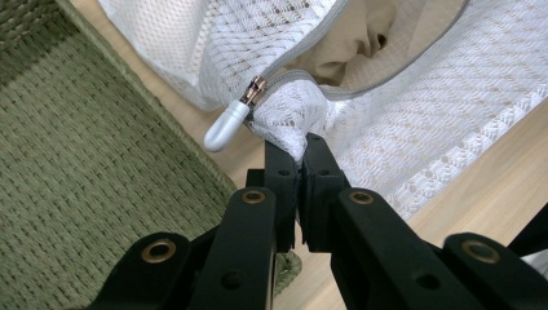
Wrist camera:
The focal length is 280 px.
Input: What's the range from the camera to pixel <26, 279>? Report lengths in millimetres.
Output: 278 mm
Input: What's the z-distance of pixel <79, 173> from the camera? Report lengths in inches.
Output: 12 in
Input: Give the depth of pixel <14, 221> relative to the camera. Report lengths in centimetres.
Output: 29 cm
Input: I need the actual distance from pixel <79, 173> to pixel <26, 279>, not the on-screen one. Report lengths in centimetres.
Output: 11 cm
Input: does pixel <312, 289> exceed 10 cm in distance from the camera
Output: Yes
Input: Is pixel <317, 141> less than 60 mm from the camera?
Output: No
